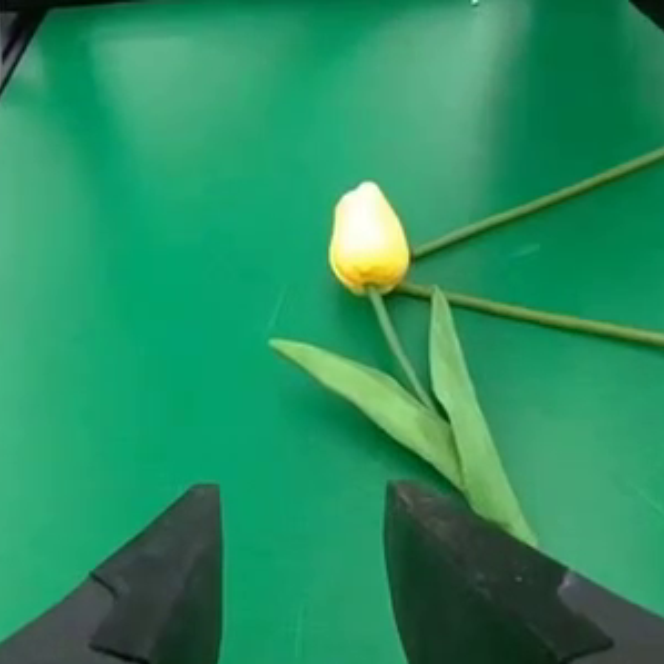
0.6 in of clearance, enough for the yellow tulip? True or false?
false
Of the yellow tulip and the leaf seen at <483, 469>, which is a longer way from the camera?
yellow tulip
